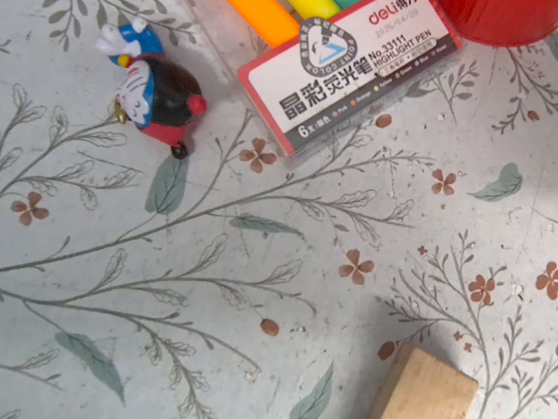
Need to know if pixel (483, 348) is further from the camera than pixel (103, 56).
Answer:
No
Estimate depth: pixel (444, 250).
Answer:
8.0 in
Could you tell me how far apart pixel (430, 261) and pixel (103, 56) really are?
Answer:
6.4 in
I need the actual distance from pixel (337, 303) to pixel (444, 250), not the on-screen one.
Answer:
2.1 in
How far away from the viewer does pixel (140, 79) sit?
Answer:
7.8 in
Check whether the distance from the camera to pixel (430, 261) is below 4 in.
Answer:
No
